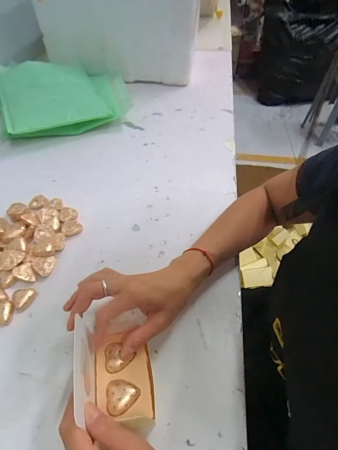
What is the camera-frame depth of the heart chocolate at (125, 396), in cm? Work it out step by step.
Edges: (117, 379), (117, 416)
True span parallel to the image plane ≈ 3.9 cm
Span in the image = 416 - 379 = 37 px
Focal length ≈ 280 px
Distance = focal length * true span / span in the image = 280 * 3.9 / 37 = 29.5 cm
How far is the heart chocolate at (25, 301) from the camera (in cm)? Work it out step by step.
Edges: (11, 296), (37, 296)
True span parallel to the image plane ≈ 3.5 cm
Span in the image = 37 - 11 = 26 px
Distance = focal length * true span / span in the image = 280 * 3.5 / 26 = 37.7 cm
